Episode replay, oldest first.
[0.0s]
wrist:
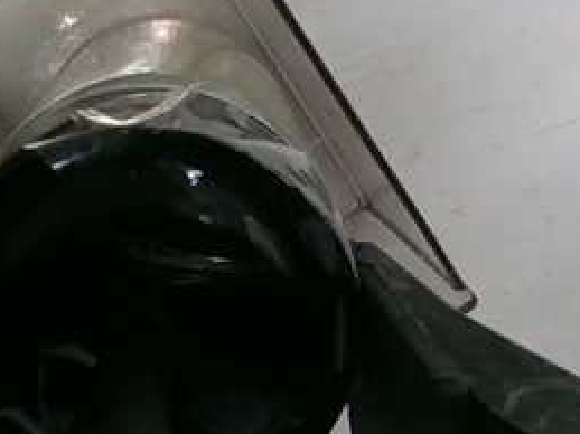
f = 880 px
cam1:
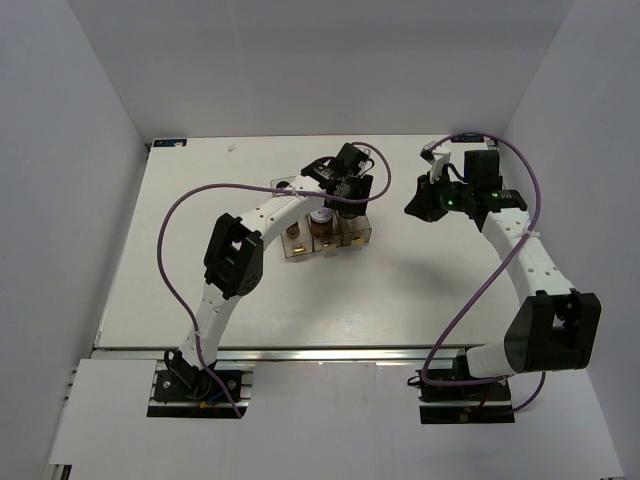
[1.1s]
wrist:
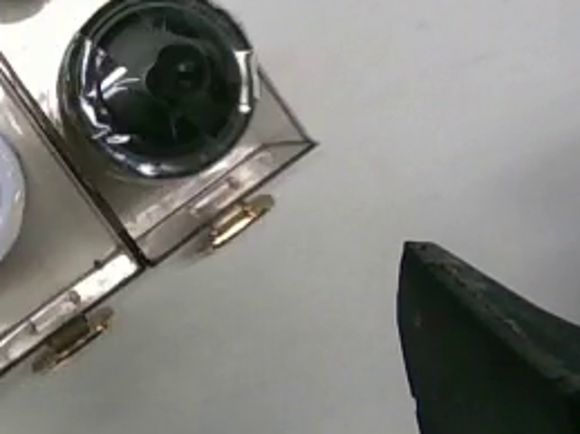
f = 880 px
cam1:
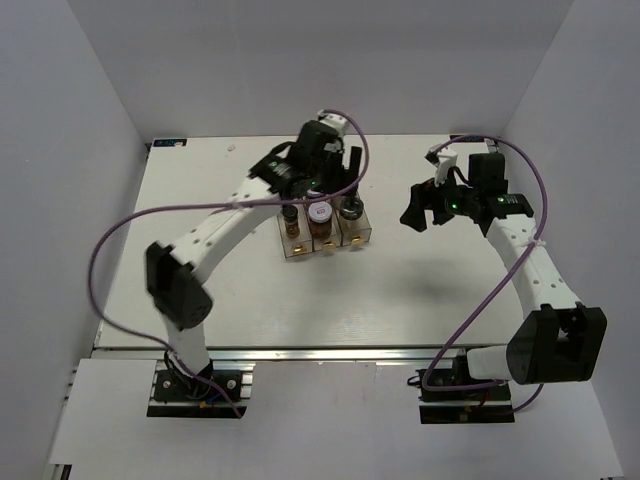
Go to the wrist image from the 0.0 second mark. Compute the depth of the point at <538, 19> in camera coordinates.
24.3 cm
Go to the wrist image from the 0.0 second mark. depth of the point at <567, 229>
26.6 cm
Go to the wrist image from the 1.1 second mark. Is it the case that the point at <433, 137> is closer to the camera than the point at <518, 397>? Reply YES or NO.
NO
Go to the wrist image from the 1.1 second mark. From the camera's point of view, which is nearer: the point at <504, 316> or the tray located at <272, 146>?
the point at <504, 316>
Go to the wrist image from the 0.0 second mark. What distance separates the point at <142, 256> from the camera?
11.0 cm
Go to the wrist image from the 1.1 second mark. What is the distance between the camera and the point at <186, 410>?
39.2 cm
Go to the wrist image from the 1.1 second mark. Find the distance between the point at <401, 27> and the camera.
41.0 cm
